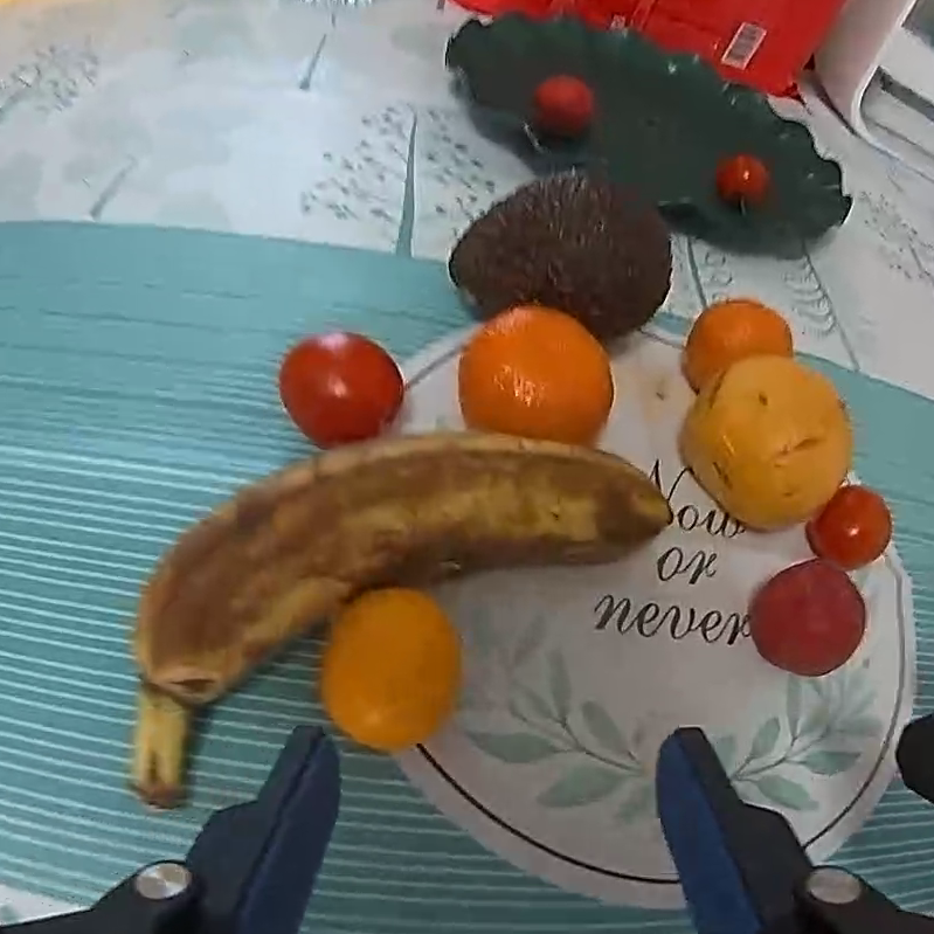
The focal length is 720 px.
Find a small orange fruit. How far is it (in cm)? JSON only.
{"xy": [534, 374], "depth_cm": 19.1}
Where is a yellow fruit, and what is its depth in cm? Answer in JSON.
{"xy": [768, 443], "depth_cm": 19.1}
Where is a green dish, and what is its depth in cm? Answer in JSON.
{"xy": [664, 132], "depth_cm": 34.9}
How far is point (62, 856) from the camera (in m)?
0.135
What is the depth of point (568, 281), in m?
0.207
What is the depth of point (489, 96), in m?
0.295
